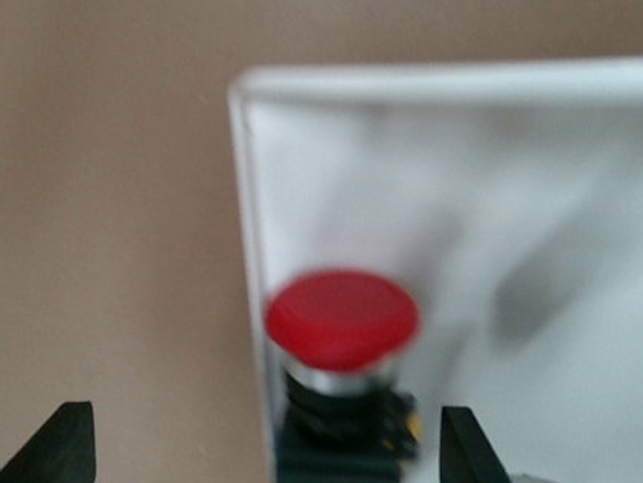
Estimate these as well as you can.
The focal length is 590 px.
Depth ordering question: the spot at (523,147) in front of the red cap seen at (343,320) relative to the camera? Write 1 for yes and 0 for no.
0
